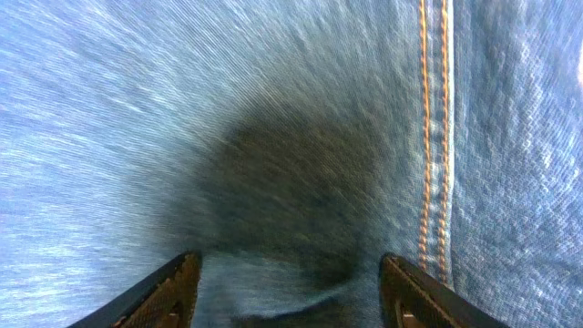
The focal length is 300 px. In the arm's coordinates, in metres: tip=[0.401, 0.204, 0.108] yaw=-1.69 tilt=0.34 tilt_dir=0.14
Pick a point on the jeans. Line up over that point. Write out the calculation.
Jeans: pixel (162, 123)
Going straight down, the gripper lands at: (290, 259)
Offset right in the image ≈ -0.042 m
Offset up in the image ≈ 0.046 m
Image right, in the arm's axes = (cos(yaw), sin(yaw)) = (cos(-1.69), sin(-1.69)) = (-0.119, -0.993)
Image up, in the arm's axes = (-sin(yaw), cos(yaw)) = (0.993, -0.119)
Move = offset right * image right + offset up * image up = -0.042 * (-0.119, -0.993) + 0.046 * (0.993, -0.119) = (0.051, 0.036) m
New position = tip + move = (0.401, 0.204) + (0.051, 0.036) = (0.452, 0.240) m
Distance to move = sqrt(0.051^2 + 0.036^2) = 0.062 m
Lined up to begin with (within 0.02 m)? 0.062 >= 0.02, so no
